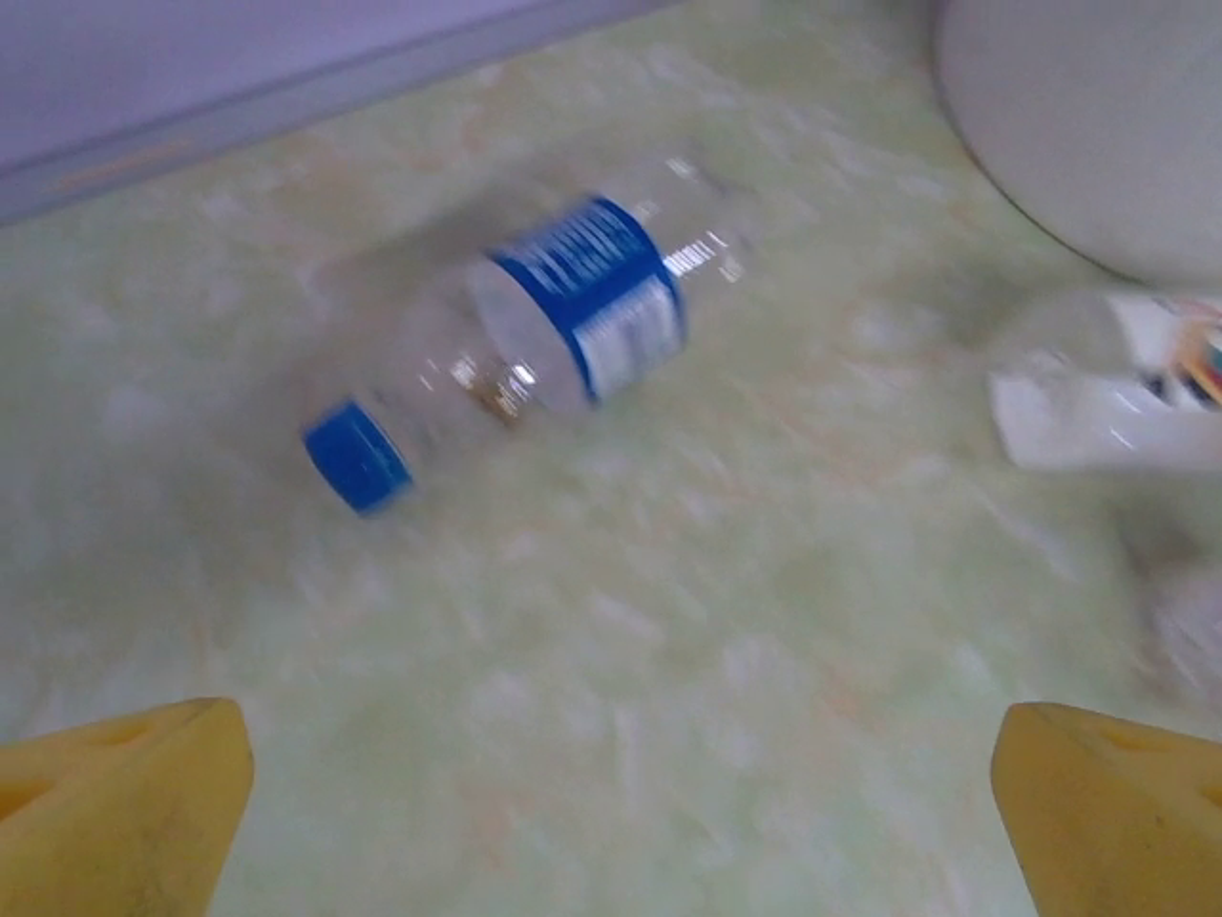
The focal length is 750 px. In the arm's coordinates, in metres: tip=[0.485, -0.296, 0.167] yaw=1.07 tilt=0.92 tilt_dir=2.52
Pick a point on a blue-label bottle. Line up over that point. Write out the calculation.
Blue-label bottle: pixel (556, 344)
Spot straight below the gripper: (549, 741)
Gap right in the picture ≈ -0.006 m
Gap up in the picture ≈ 0.103 m
Picture right, in the arm's axes = (cos(yaw), sin(yaw)) = (cos(1.07), sin(1.07)) = (0.480, 0.877)
Picture up, in the arm's axes = (-sin(yaw), cos(yaw)) = (-0.877, 0.480)
Move = gap right × picture right + gap up × picture up = -0.006 × (0.480, 0.877) + 0.103 × (-0.877, 0.480) = (-0.093, 0.044) m
Goal = tip + move = (0.485, -0.296) + (-0.093, 0.044) = (0.392, -0.252) m
Length of the move = √((-0.093)² + 0.044²) = 0.103 m
Already lined up (within 0.02 m)? 0.103 ≥ 0.02, so no
